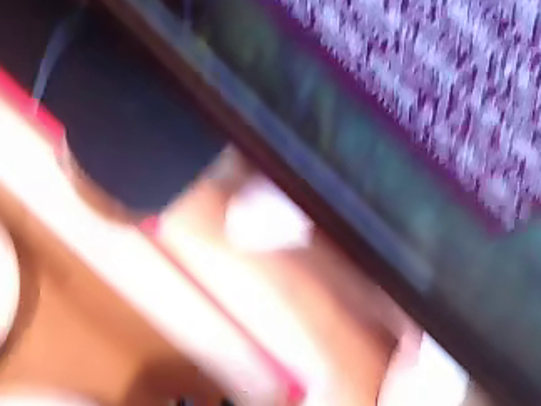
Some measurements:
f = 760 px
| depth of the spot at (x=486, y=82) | 22.6 centimeters. |
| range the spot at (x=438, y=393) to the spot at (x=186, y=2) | 23.7 centimeters. |
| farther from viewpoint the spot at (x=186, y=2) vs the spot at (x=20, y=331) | The spot at (x=20, y=331). |
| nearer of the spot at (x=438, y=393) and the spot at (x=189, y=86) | The spot at (x=189, y=86). |
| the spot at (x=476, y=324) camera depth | 28.4 centimeters. |
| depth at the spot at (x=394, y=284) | 29.3 centimeters. |
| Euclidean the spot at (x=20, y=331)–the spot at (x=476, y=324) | 19.2 centimeters. |
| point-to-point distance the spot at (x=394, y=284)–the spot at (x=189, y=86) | 10.7 centimeters. |
